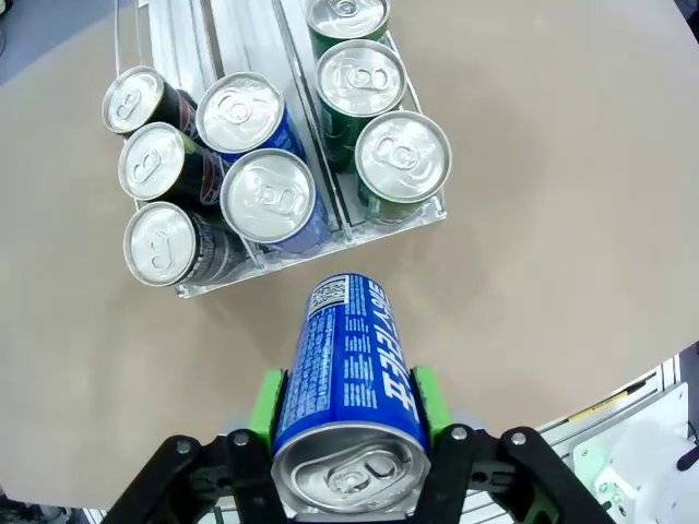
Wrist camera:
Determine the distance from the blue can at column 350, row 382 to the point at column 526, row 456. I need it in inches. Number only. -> 2.2
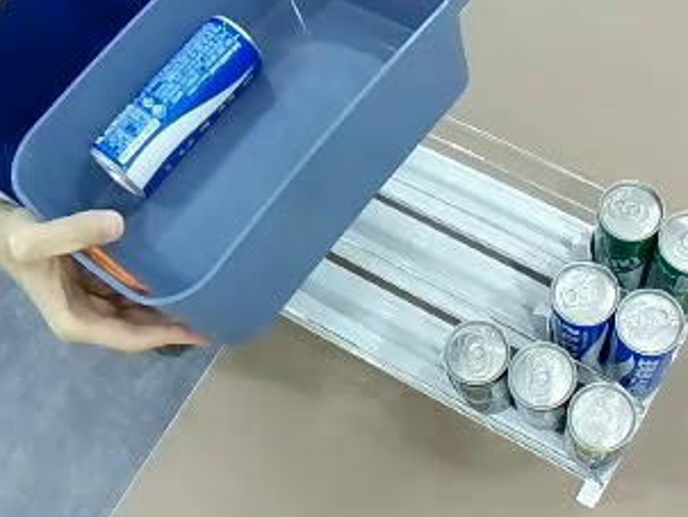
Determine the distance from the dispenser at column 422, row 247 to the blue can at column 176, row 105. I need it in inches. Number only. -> 11.7
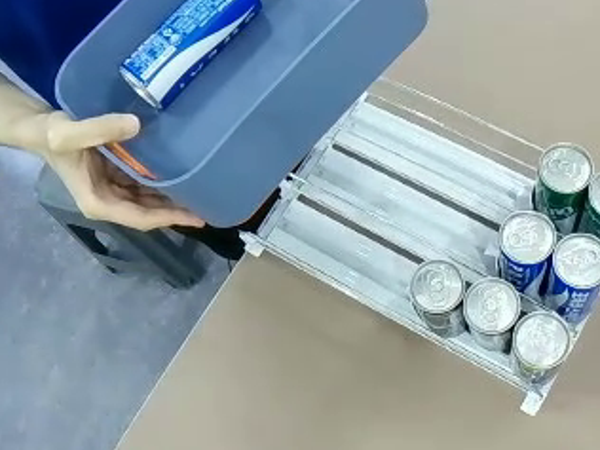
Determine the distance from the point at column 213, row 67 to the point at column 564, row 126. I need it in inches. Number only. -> 16.4
